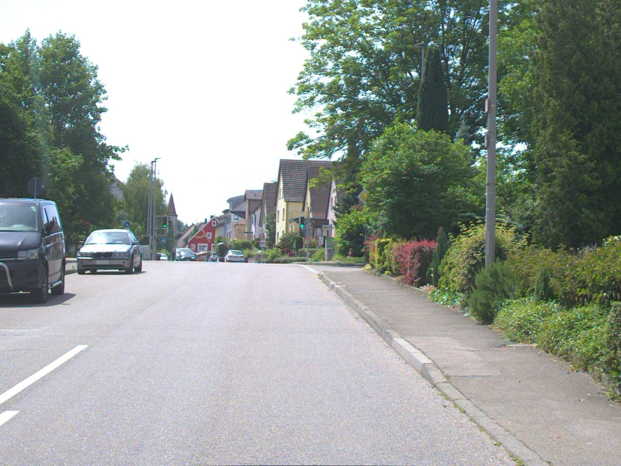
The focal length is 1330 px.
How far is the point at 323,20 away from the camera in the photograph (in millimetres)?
63911

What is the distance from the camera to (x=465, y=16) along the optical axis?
63244mm

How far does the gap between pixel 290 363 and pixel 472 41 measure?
50.3 m

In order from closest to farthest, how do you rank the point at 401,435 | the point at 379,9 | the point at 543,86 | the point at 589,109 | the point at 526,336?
the point at 401,435 → the point at 526,336 → the point at 589,109 → the point at 543,86 → the point at 379,9

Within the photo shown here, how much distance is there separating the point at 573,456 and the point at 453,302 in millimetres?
14006

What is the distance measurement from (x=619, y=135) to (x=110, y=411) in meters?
36.0

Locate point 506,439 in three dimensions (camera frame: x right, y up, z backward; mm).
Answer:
(1333, -1389, -9060)

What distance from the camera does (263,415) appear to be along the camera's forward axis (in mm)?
10275

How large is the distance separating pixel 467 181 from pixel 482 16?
2510 centimetres

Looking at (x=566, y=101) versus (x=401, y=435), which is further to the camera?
(x=566, y=101)

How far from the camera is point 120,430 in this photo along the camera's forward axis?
30.7ft

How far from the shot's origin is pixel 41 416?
9.96 meters

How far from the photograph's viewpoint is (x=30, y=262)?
23710 millimetres

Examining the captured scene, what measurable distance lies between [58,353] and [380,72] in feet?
165

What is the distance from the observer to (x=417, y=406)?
35.9ft

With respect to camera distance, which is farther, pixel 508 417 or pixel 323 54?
pixel 323 54

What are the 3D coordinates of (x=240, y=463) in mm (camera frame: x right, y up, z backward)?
(-430, -1401, -8136)

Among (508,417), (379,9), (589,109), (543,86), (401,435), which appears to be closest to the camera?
(401,435)

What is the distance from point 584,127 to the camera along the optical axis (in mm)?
43770

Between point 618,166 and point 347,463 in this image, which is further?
point 618,166

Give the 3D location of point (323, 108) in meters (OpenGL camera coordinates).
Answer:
(0.62, 6.09, -65.54)

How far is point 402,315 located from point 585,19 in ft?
85.4

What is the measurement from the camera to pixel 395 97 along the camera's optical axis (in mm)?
67733
